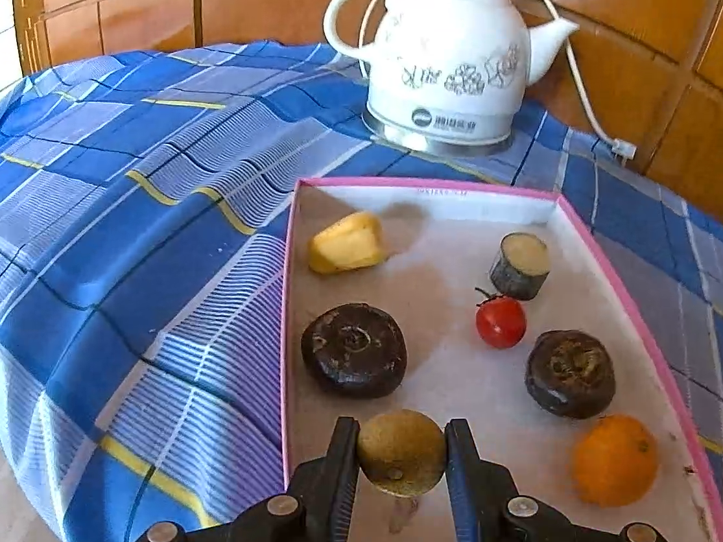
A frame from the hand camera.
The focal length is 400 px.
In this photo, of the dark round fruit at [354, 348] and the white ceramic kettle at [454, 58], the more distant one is the white ceramic kettle.
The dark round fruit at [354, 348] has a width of 44 millimetres.
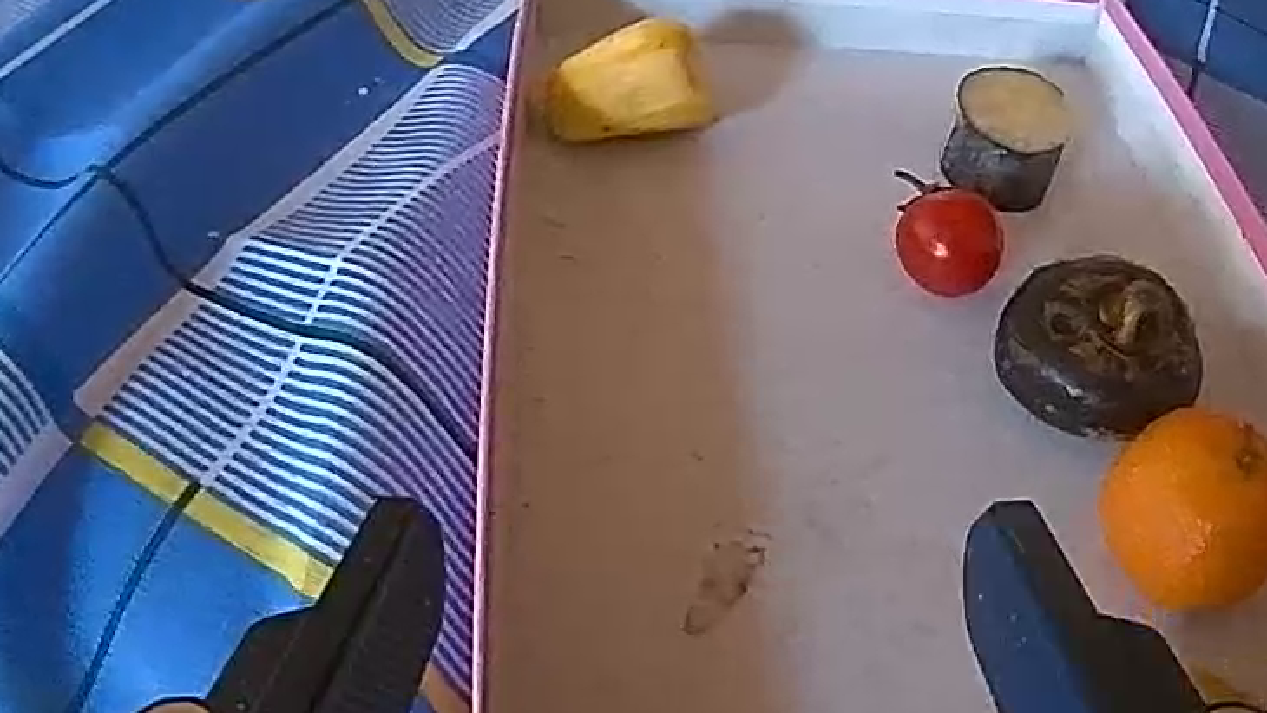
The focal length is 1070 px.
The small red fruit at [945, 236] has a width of 26 millimetres.
